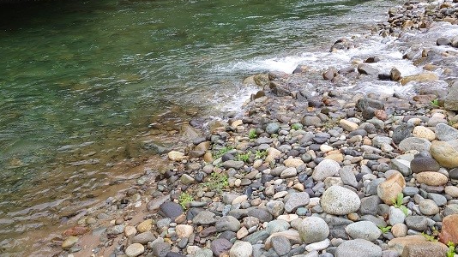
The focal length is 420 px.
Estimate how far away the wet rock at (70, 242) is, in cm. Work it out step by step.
Opposite edges: (64, 249), (77, 236)
Actual span ≈ 15.1 cm
Span in pixels = √((77 - 64)² + (249 - 236)²) = 18 px
Distance = focal length · actual span / span in pixels = 420 · 15.1 / 18 = 352.3 cm
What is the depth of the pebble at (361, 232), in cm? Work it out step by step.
Opposite edges: (344, 227), (381, 232)
Actual span ≈ 23.3 cm
Span in pixels = √((381 - 344)² + (232 - 227)²) = 37 px
Distance = focal length · actual span / span in pixels = 420 · 23.3 / 37 = 264.5 cm
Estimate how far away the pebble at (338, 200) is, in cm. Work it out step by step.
Opposite edges: (320, 200), (360, 200)
Actual span ≈ 28.4 cm
Span in pixels = 360 - 320 = 40 px
Distance = focal length · actual span / span in pixels = 420 · 28.4 / 40 = 298.2 cm
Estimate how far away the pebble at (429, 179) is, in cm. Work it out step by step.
Opposite edges: (415, 178), (448, 178)
Actual span ≈ 23.3 cm
Span in pixels = 448 - 415 = 33 px
Distance = focal length · actual span / span in pixels = 420 · 23.3 / 33 = 296.5 cm
